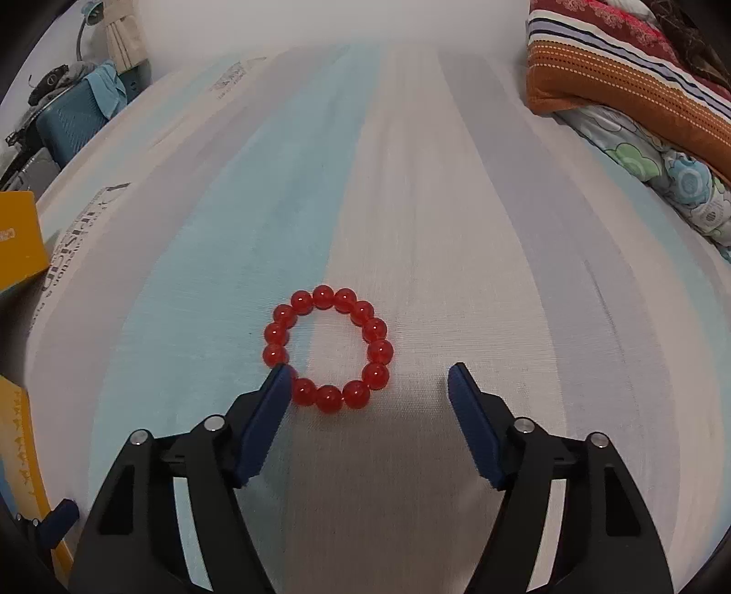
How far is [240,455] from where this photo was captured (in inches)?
2.43

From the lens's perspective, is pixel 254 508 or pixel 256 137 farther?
pixel 256 137

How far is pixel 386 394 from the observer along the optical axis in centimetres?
13.7

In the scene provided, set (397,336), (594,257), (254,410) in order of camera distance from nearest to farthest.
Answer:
(254,410) < (397,336) < (594,257)

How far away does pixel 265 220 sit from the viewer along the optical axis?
0.686 ft

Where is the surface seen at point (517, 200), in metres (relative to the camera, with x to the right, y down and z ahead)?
(0.142, -0.096, 0.241)

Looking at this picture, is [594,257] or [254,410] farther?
[594,257]

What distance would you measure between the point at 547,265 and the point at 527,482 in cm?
18.9

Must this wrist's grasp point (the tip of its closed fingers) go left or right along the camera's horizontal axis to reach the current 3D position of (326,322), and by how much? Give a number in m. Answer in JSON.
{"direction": "left", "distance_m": 0.028}

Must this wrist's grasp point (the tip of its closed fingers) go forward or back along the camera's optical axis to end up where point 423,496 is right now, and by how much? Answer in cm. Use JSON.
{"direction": "back", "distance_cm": 2.1}

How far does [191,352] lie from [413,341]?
0.134 meters

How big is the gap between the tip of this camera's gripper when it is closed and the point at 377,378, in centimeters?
0.9

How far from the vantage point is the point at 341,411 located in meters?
0.132

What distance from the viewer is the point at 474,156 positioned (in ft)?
0.936

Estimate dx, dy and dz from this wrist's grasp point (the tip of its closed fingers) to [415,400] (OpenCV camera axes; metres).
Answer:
(0.020, 0.016, 0.006)

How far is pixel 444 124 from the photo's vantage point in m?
0.333

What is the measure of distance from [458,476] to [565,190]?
330 mm

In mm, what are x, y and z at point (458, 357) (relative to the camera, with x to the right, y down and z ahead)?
(47, 33, 149)

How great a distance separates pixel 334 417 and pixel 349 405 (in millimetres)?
10

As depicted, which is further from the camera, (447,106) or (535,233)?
(447,106)

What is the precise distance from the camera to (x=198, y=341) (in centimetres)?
14.8

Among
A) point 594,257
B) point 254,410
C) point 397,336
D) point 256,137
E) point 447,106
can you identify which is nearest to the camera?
point 254,410

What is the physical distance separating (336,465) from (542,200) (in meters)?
0.297

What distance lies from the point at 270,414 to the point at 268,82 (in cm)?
64.6

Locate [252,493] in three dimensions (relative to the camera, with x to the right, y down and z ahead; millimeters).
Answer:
(-59, 95, 104)

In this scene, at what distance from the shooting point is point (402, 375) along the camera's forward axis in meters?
0.143

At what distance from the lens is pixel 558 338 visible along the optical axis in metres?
0.156
